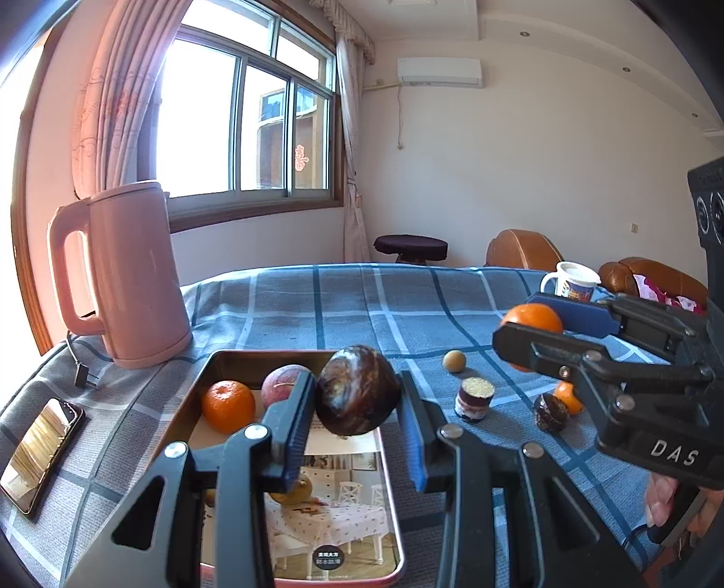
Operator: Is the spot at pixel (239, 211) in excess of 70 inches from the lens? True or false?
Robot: false
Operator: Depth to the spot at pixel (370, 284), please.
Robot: 18.1 inches
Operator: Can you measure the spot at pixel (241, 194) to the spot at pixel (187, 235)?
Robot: 18.2 inches
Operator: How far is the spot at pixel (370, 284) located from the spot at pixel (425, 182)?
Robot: 89.1 inches
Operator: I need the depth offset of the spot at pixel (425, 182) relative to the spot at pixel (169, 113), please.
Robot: 59.8 inches
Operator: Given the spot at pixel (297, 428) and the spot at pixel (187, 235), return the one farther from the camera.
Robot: the spot at pixel (187, 235)
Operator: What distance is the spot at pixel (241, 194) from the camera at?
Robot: 53.2 inches
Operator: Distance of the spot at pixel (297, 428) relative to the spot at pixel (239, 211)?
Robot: 57.4 inches
